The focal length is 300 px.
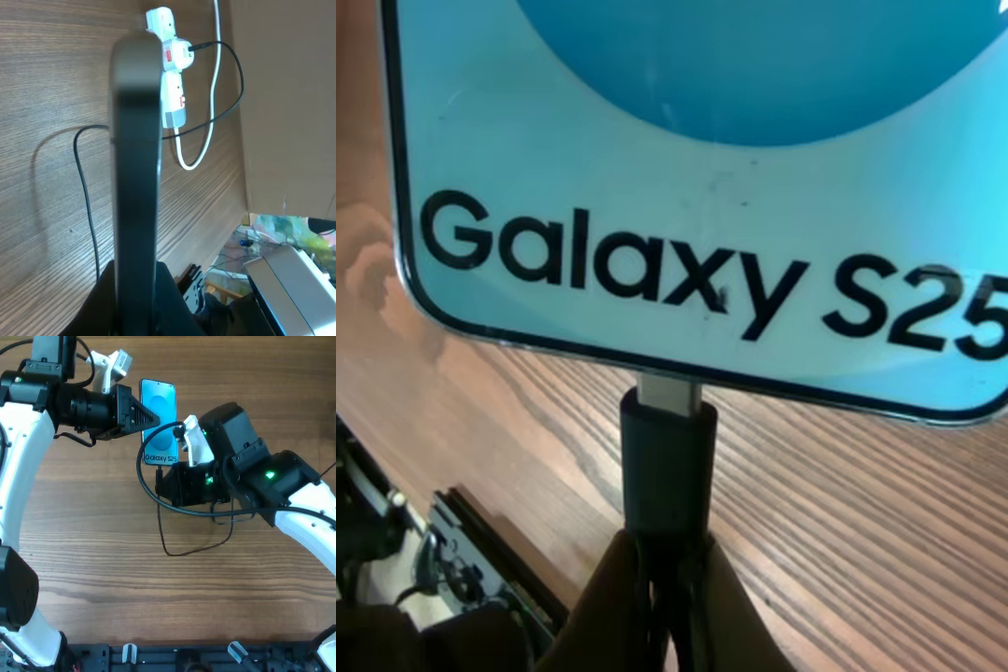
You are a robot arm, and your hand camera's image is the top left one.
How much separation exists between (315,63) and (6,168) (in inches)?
28.85

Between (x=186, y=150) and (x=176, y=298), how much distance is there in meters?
0.569

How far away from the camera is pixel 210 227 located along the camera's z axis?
29.33 inches

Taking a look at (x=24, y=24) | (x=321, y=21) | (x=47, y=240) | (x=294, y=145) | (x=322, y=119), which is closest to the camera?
(x=24, y=24)

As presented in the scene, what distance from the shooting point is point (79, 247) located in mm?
394

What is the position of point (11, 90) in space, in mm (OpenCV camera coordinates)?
(-167, -83, 307)

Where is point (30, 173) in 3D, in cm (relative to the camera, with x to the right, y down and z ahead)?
(-15.6, 0.7, 32.9)

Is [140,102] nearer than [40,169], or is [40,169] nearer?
[140,102]

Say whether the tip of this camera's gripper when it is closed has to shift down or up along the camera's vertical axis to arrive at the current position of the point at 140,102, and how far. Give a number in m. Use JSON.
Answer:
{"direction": "up", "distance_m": 0.045}

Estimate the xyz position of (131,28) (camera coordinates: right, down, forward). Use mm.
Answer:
(-59, -221, 474)

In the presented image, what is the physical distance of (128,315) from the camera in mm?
68

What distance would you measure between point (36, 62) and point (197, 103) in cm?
40.2

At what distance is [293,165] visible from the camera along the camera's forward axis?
0.865 m

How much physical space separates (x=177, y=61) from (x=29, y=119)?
0.271 meters

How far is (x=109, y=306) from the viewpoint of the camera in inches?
2.62

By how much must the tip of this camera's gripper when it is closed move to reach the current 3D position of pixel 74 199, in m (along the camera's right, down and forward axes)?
(-0.112, 0.007, 0.290)

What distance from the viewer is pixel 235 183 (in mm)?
879

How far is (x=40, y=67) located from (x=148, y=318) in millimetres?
339

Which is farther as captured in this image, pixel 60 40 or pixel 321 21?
pixel 321 21

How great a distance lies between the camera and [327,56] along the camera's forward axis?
0.739 m

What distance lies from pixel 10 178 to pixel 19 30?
0.162 m

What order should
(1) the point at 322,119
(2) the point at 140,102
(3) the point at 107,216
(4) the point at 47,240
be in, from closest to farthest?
(2) the point at 140,102, (4) the point at 47,240, (3) the point at 107,216, (1) the point at 322,119

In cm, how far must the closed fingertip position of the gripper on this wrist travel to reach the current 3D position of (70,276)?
32.8

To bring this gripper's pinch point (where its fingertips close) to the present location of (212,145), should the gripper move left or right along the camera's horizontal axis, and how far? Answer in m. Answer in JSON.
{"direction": "right", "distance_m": 0.115}

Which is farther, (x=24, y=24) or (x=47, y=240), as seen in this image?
(x=47, y=240)

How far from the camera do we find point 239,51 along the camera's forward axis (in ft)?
2.723

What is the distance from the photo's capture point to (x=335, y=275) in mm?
2185
